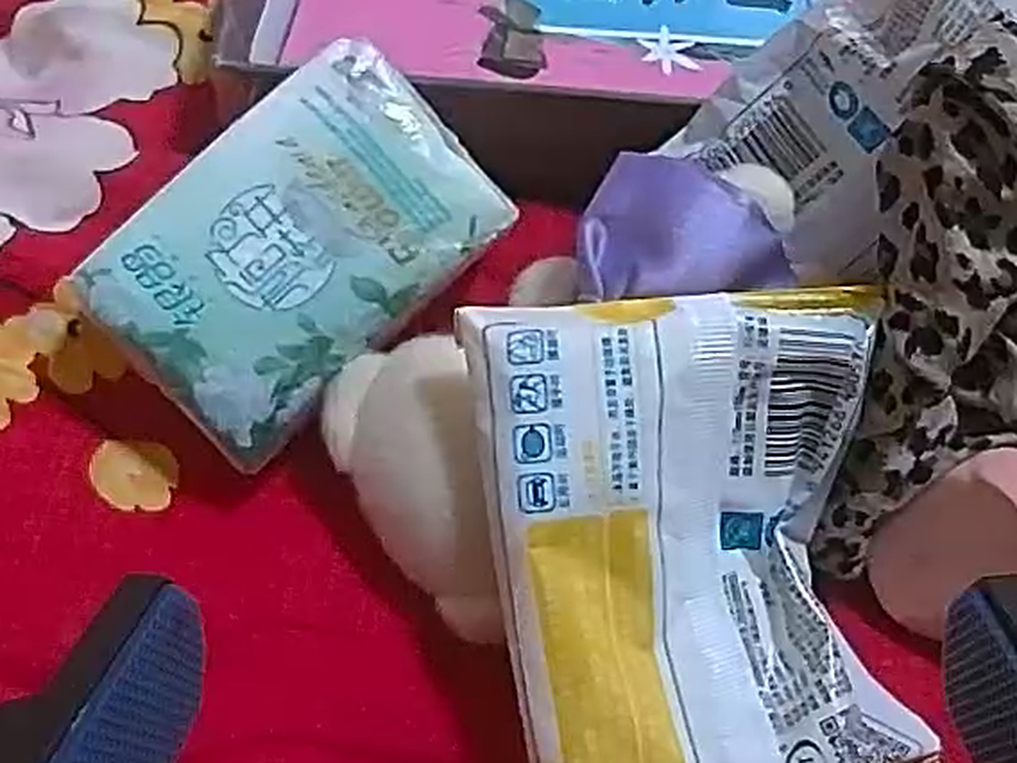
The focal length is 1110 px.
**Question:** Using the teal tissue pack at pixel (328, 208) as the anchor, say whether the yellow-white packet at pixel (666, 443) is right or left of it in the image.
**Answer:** Right

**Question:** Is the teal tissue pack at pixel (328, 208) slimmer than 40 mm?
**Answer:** No

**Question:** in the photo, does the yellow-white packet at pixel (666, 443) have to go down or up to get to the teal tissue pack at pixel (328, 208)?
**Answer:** Up

